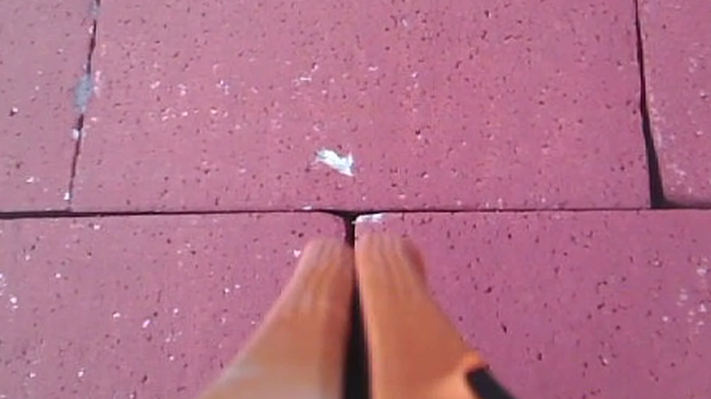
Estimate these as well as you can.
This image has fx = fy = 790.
### Check whether the brick at (x=465, y=63) lies right of the TCP.
yes

### How far past the fingertips, in the pointing direction, is the brick at (x=465, y=63)?
Estimated 201mm.

